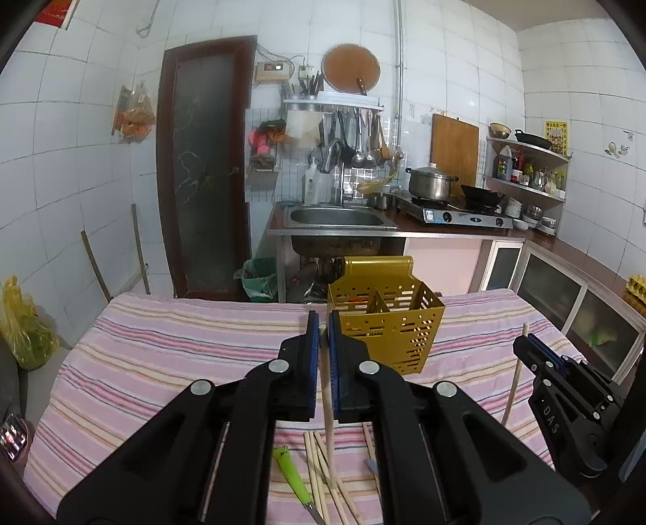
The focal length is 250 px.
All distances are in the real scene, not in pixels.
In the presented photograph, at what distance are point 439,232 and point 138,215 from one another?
6.243 feet

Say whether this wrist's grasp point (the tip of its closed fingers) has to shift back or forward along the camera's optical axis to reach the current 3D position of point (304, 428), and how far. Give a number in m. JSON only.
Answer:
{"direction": "forward", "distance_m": 0.125}

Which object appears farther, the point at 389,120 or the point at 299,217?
the point at 389,120

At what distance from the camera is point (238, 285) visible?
1730 mm

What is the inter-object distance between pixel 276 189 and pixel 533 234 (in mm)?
1844

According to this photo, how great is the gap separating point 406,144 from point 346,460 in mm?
1661

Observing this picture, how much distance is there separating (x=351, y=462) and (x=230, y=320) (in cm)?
32.8

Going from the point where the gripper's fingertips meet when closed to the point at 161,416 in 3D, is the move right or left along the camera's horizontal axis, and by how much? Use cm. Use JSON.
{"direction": "left", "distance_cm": 4.2}

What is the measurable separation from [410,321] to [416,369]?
109mm

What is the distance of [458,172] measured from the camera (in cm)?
154.1

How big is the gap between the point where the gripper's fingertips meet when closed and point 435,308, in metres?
0.23

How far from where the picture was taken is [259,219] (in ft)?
5.08

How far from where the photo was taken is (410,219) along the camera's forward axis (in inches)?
49.82

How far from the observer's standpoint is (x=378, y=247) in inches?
47.61

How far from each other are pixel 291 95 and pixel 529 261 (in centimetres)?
176.3

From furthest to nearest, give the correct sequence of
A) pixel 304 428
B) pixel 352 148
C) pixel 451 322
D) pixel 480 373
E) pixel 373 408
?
1. pixel 352 148
2. pixel 451 322
3. pixel 480 373
4. pixel 304 428
5. pixel 373 408

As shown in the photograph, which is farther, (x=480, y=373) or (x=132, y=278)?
(x=132, y=278)

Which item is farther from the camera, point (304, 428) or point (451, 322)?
point (451, 322)

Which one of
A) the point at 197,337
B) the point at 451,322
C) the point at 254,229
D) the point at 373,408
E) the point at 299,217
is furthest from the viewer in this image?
the point at 254,229

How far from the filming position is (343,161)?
4.381 ft

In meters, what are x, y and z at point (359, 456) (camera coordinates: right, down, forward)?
(0.042, 0.232, 0.219)

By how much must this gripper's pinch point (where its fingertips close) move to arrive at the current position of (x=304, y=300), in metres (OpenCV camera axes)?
(-0.103, 0.208, 1.267)

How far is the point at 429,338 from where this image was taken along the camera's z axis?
319 mm

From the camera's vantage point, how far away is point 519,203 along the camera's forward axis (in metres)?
1.50

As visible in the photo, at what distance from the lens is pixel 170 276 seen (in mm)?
1629

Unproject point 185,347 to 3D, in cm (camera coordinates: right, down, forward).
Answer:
(-23.1, 15.2, 35.5)

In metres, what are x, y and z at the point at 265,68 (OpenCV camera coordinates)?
(-0.346, -1.129, 1.149)
